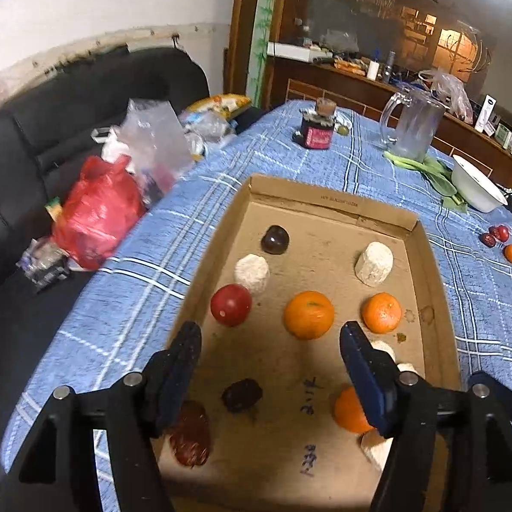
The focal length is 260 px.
Prompt: Seen from the camera, is the motion right or left when the hand shifts sideways from where the red tomato seen at <230, 303> is to where the smaller orange seen at <380, 313> is?
Response: Right.

Prompt: Suppose the photo fades out column by column, beginning on the right. Is the smaller orange seen at <380, 313> gone before the middle of the picture?
Response: Yes.

